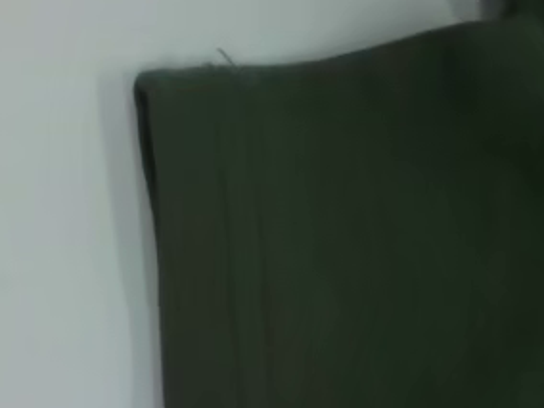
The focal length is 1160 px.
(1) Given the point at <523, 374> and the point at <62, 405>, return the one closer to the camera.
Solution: the point at <62, 405>
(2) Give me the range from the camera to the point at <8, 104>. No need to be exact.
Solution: about 201 mm
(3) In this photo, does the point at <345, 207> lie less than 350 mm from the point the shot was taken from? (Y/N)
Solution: Y
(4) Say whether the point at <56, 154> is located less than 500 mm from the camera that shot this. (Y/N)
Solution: Y
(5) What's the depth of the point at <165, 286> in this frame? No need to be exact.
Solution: about 200 mm
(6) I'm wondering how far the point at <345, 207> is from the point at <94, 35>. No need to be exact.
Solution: about 56 mm
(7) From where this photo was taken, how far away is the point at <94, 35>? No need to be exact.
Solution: about 211 mm
